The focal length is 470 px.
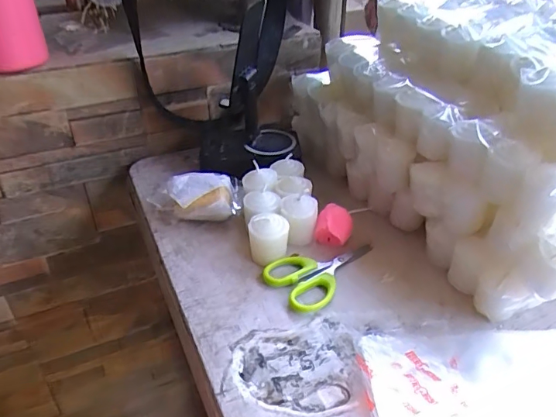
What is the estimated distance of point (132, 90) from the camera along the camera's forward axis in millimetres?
602

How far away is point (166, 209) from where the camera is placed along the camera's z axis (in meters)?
0.51

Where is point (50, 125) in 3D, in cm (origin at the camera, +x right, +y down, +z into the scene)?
(-28.5, -10.4, 59.4)

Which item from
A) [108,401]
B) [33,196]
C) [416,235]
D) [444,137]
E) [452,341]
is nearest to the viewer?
[452,341]

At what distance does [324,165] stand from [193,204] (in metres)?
0.19

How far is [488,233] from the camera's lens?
1.303 feet

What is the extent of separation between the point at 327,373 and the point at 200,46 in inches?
18.30

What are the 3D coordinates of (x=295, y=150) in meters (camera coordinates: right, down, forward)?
(0.021, -0.069, 0.570)

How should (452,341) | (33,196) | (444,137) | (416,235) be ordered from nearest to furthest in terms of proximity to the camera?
(452,341) < (444,137) < (416,235) < (33,196)

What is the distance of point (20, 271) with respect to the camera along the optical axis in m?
0.68

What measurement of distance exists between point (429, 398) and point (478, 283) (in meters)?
0.12

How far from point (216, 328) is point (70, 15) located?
483 millimetres

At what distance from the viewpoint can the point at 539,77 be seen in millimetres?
358

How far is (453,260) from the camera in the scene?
0.44 m

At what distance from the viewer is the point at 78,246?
695 millimetres

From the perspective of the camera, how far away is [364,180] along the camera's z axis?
52.1 centimetres

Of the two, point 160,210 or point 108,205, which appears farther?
point 108,205

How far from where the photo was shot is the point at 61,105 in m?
0.59

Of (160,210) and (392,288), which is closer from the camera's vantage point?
(392,288)

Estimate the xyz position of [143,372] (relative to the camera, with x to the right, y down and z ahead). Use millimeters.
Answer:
(-255, 311, 901)

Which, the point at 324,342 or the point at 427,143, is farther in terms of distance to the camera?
the point at 427,143

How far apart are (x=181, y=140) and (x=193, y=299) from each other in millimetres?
289

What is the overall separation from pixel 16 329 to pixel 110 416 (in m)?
0.30
